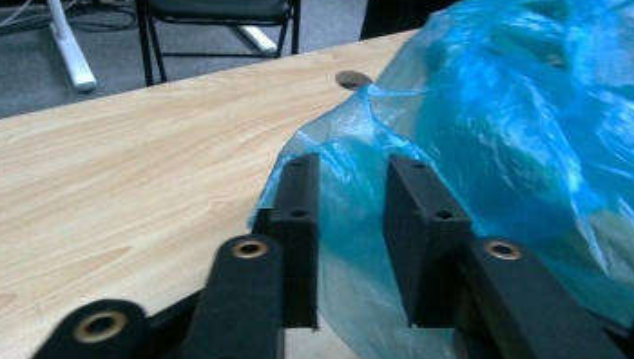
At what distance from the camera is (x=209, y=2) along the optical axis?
3.338 feet

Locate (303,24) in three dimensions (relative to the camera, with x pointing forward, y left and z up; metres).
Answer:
(2.005, 0.070, 0.793)

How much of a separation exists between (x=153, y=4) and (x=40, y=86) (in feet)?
2.284

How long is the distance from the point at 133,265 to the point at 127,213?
0.163 feet

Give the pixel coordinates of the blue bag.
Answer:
(520, 140)

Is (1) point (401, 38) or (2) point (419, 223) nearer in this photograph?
(2) point (419, 223)

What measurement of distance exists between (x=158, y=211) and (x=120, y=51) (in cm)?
155.8

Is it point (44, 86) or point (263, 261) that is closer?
point (263, 261)

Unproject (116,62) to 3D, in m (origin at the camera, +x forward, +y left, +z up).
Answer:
(1.548, 0.794, 0.464)

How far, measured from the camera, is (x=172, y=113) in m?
0.403

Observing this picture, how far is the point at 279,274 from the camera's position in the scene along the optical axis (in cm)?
6.4

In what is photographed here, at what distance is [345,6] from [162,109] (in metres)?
2.088

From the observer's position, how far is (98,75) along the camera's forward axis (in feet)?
4.808

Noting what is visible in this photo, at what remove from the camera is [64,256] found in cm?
27.5

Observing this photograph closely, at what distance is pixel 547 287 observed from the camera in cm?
6.1

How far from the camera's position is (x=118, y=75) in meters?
1.485

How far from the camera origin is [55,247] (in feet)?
0.914

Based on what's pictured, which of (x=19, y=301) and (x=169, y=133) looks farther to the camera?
(x=169, y=133)
